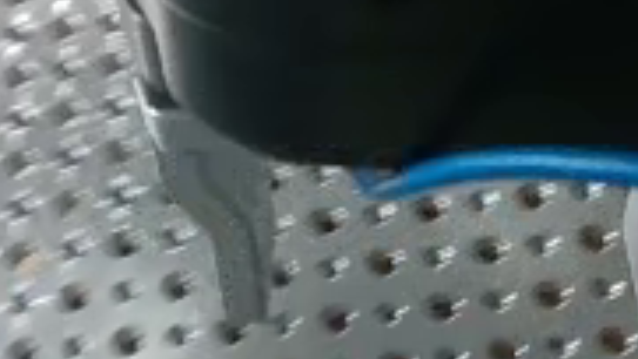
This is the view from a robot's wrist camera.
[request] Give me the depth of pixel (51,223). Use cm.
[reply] 30cm
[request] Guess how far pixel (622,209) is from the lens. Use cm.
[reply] 28cm
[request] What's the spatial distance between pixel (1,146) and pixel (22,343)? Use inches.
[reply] 2in
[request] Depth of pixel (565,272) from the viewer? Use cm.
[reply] 28cm
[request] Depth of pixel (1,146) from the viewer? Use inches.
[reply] 12in
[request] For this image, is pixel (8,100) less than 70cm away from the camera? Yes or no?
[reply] yes
